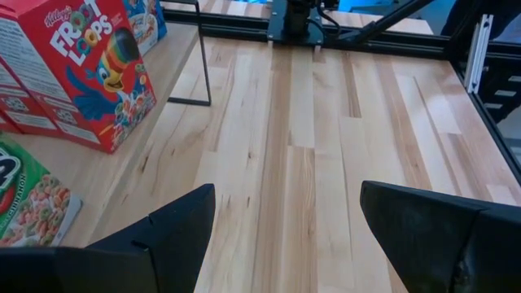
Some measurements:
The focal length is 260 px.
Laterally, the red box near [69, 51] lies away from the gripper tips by 5 inches to the left.
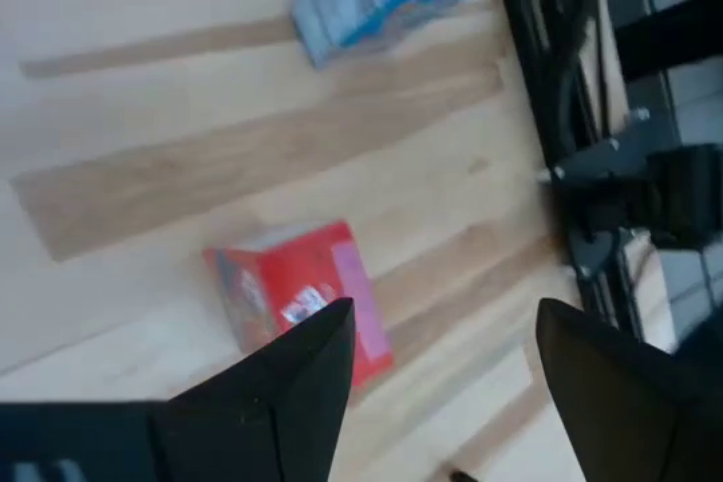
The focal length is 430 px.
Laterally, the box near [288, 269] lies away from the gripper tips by 2 inches to the left.
